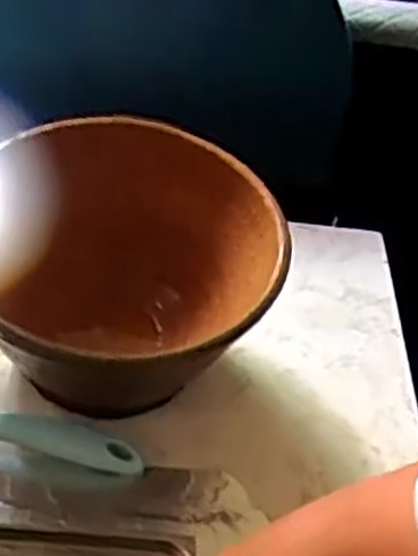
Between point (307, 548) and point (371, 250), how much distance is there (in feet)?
1.329

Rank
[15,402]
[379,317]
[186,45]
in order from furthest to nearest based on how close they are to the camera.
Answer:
[186,45]
[379,317]
[15,402]

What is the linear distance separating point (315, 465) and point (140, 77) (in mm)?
408

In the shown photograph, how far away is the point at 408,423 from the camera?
58.1 centimetres

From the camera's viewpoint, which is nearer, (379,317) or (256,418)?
(256,418)

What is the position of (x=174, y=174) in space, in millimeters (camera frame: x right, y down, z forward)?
(-25, -71, 581)

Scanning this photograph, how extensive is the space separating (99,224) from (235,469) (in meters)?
0.200

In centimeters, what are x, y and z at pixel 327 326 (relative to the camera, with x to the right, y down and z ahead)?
(8.9, 3.8, 64.0)

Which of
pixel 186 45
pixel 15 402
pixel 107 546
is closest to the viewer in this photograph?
pixel 107 546

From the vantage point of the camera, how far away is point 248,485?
0.529 m

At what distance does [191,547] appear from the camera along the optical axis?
490 mm

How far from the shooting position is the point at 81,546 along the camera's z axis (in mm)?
489

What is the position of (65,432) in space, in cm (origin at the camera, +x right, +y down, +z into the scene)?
(-9.1, 9.9, 51.3)

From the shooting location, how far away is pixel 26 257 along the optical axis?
0.597 meters

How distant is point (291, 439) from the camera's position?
563mm

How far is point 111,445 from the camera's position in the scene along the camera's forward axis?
1.702 ft

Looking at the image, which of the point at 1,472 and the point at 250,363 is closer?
the point at 1,472

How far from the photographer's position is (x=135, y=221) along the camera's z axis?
59.9 cm

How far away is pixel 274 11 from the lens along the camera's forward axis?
2.340ft

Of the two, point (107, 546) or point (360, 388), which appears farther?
point (360, 388)

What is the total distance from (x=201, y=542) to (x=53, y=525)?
0.091m

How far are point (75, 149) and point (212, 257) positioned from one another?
0.398ft

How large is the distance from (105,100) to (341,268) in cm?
28.9
